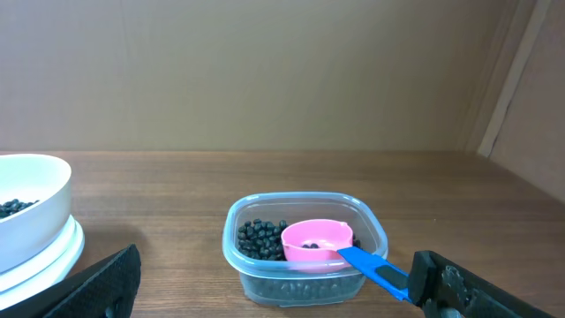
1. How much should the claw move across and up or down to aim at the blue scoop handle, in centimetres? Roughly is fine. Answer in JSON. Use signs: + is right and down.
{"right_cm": 8, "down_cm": 10}
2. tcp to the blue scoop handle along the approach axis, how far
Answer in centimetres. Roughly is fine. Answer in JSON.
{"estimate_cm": 9}
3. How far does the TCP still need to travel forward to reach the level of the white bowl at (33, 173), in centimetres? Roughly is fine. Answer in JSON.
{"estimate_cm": 23}
